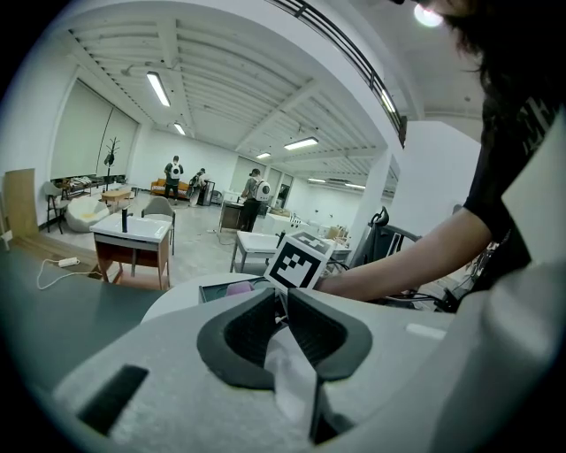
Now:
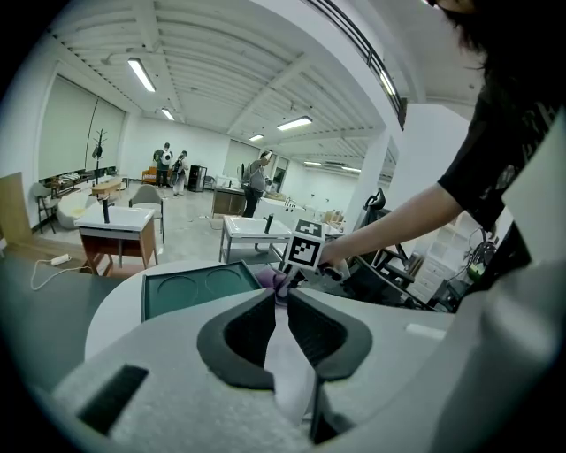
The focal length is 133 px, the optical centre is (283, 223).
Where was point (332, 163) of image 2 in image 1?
[335, 180]
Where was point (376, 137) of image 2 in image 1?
[378, 156]
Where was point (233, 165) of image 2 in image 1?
[239, 180]
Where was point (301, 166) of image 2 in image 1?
[305, 183]
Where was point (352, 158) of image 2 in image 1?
[355, 175]
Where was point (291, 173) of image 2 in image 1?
[295, 190]
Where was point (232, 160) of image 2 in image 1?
[239, 176]
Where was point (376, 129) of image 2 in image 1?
[378, 149]
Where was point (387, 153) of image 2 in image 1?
[389, 170]
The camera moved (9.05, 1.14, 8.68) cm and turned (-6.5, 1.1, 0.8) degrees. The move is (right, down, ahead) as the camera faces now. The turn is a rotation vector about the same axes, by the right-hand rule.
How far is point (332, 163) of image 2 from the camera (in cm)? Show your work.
Same point in image 1: (335, 180)
Lens distortion: small
Without the rotation = (335, 180) rotated by (6.5, -1.1, -0.8) degrees = (334, 162)
Disparity in x = 334 - 332 = 2 px, too small to triangulate
Estimated depth ≈ 415.0 cm
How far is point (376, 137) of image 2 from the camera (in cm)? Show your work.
Same point in image 1: (378, 156)
Lens distortion: too large to triangulate
Estimated depth ≈ 164.0 cm
